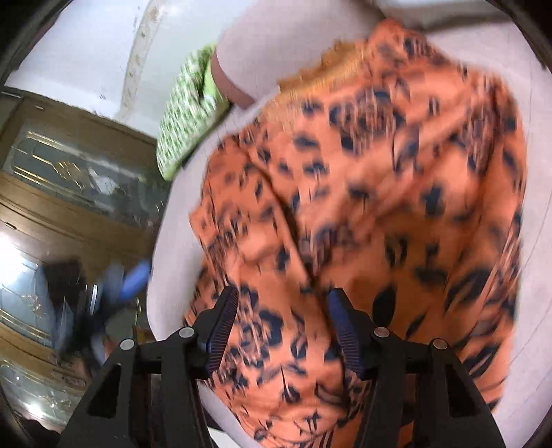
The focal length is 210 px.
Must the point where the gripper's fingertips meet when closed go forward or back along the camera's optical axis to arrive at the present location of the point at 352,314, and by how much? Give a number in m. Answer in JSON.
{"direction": "back", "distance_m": 0.042}

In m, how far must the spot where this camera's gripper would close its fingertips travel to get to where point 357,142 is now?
0.14

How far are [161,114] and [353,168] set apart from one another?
1.28 metres

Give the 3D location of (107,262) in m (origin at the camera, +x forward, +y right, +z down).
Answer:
(0.934, -0.988, 0.165)

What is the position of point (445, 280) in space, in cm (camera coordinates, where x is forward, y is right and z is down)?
(9.8, 10.3, 2.9)

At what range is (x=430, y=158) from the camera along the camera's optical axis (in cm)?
12.0

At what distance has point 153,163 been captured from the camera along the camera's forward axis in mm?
1152

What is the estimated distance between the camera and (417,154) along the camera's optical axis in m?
0.13

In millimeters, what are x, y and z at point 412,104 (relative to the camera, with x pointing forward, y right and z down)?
(125, 113, -108)

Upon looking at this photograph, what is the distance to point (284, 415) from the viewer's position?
0.396ft

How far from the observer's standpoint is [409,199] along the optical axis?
0.13 m

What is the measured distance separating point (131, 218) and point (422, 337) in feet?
4.55

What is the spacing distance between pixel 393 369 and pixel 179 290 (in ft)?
1.55

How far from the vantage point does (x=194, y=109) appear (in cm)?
53.6

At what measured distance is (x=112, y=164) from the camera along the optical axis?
37.65 inches

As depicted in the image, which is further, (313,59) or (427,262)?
(313,59)

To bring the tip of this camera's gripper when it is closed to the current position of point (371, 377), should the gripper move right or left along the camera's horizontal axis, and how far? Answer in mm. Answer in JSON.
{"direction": "right", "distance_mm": 33}

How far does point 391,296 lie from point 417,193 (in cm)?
7.5

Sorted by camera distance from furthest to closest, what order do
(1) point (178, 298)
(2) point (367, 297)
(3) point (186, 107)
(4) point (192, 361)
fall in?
(3) point (186, 107), (1) point (178, 298), (2) point (367, 297), (4) point (192, 361)

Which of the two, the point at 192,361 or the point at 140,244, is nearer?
the point at 192,361

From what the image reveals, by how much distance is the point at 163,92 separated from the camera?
814 mm

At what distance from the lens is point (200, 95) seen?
53.1cm

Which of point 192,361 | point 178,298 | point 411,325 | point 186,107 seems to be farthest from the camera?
point 186,107

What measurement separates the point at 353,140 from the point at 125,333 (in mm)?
1485

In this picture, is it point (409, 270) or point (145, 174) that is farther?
point (145, 174)

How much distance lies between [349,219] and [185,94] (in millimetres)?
669

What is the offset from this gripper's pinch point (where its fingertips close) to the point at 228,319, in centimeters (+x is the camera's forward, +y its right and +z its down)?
(-3.4, -2.5, 0.5)
